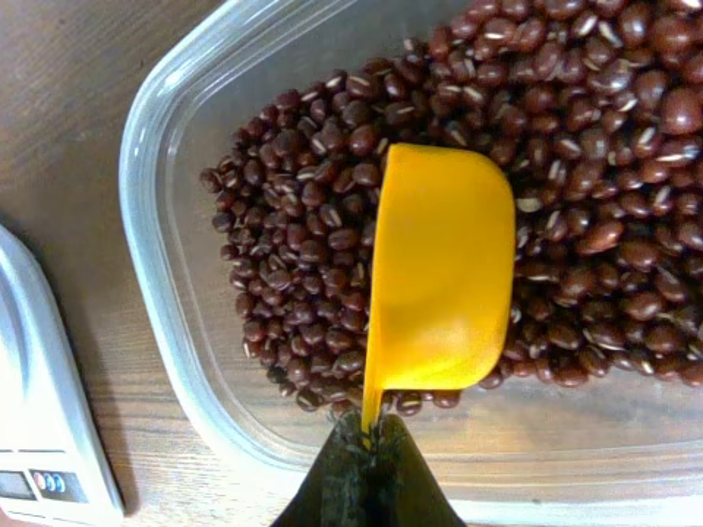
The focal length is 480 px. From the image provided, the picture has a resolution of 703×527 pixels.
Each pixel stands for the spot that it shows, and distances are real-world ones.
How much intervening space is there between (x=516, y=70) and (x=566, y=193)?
1.18 inches

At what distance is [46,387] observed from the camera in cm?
29.6

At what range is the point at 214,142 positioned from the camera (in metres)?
0.138

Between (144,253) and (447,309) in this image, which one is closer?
(447,309)

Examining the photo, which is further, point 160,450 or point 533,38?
point 160,450

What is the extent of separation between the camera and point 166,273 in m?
0.136

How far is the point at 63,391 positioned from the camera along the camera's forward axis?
297 mm

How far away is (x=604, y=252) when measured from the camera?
106 mm

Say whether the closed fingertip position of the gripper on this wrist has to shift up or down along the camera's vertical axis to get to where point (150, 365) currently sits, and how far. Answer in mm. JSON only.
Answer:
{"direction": "down", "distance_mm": 23}

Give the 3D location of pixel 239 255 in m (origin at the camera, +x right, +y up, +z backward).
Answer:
(-0.034, 0.002, -0.147)

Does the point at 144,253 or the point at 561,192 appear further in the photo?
the point at 144,253

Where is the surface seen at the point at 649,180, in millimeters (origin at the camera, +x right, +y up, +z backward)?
(62, 17, -95)

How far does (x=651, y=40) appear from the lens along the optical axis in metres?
0.088

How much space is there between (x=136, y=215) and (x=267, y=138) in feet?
0.137

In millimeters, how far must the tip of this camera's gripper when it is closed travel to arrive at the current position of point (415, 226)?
43

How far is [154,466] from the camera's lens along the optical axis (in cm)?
29.0

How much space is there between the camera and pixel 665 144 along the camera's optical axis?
0.091 m

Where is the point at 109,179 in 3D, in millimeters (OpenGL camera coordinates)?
(-132, 46, -266)

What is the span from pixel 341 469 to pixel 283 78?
0.097 m

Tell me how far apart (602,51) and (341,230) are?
0.071m

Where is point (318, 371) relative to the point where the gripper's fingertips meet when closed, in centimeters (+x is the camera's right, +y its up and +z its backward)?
(-1.4, 0.4, -4.1)

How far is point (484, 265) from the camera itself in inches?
3.86

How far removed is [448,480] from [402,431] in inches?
4.61

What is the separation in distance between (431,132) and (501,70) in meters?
0.021

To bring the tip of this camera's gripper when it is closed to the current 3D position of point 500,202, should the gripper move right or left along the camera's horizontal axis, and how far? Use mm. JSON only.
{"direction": "right", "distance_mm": 28}

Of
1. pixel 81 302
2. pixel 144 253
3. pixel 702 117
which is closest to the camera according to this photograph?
pixel 702 117

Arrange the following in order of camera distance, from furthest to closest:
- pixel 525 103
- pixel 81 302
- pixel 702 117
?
pixel 81 302 > pixel 525 103 > pixel 702 117
